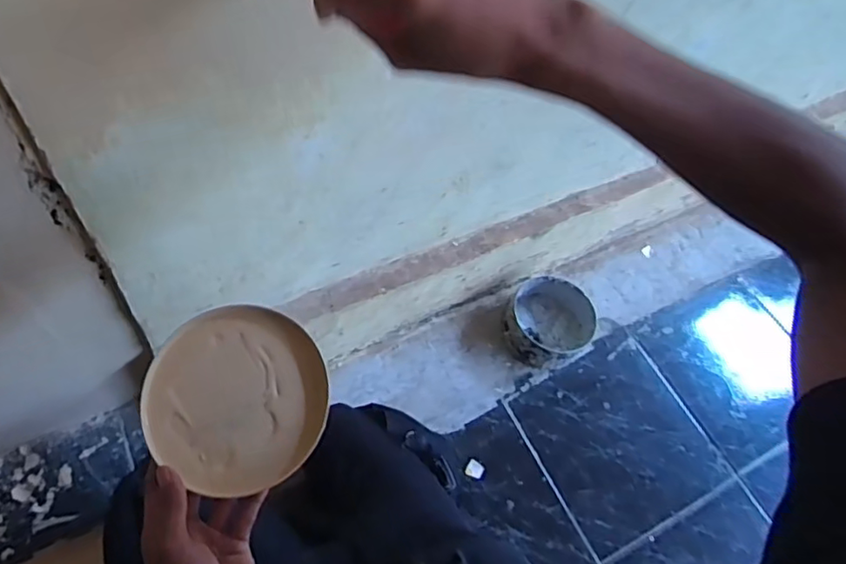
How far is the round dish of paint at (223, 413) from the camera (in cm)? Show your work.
Opposite edges: (234, 305), (234, 498)
Real size ≈ 16.1 cm
Size in pixels = 498 - 305 = 193 px
Focal length ≈ 580 px
Depth = focal length × real size / size in pixels = 580 × 16.1 / 193 = 48.4 cm
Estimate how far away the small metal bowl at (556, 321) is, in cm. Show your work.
Opposite edges: (503, 321), (597, 321)
Real size ≈ 17.2 cm
Size in pixels = 597 - 503 = 94 px
Depth = focal length × real size / size in pixels = 580 × 17.2 / 94 = 106.1 cm
